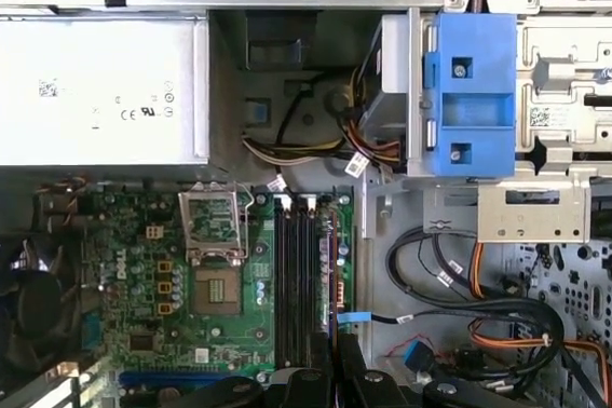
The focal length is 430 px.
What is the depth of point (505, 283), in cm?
37.8
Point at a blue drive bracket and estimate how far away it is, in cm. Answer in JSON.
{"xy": [473, 96], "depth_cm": 21.6}
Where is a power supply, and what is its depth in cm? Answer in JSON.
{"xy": [86, 92], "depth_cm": 22.4}
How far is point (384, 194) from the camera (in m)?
0.360
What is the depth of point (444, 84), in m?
0.212
